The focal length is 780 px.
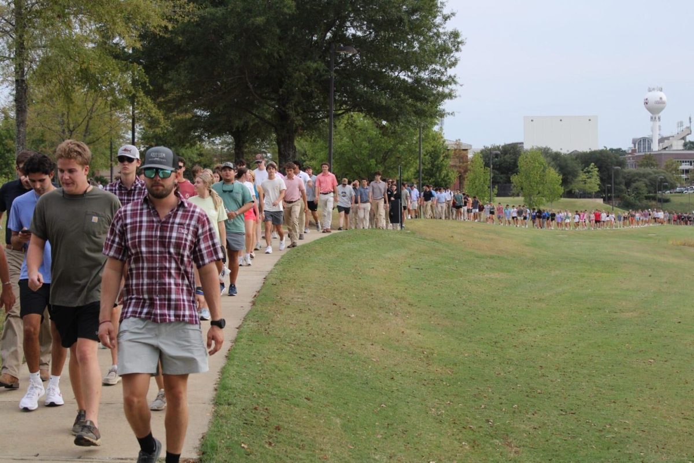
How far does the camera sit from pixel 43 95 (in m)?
22.1

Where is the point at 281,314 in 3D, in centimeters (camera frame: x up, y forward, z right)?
(-119, 1120, -94)

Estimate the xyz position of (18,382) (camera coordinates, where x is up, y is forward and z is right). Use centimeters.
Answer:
(-143, 738, -311)

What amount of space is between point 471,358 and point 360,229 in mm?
11709

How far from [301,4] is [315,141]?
51.3 feet

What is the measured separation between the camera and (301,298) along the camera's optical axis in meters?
12.5

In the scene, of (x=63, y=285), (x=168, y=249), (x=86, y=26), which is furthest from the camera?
(x=86, y=26)

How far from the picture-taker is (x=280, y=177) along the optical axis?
618 inches

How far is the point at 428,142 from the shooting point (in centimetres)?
5894

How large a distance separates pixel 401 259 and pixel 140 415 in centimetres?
1569

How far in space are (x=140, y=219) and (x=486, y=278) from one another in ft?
52.7

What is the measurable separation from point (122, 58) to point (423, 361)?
19.5 meters

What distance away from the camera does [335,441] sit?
6.95m

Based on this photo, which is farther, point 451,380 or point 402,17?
point 402,17

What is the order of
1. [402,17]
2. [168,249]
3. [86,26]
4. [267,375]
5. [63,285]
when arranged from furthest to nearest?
[402,17] > [86,26] > [267,375] > [63,285] > [168,249]

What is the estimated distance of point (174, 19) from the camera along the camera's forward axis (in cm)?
2516

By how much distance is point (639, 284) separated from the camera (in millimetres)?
21359

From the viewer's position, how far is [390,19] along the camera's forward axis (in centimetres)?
2655

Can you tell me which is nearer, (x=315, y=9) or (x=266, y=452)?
(x=266, y=452)

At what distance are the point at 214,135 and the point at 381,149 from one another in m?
22.7

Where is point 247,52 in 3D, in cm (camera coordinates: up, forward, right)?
(597, 2594, -332)

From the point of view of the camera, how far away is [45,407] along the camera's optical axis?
22.4 feet

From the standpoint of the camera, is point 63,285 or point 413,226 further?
point 413,226
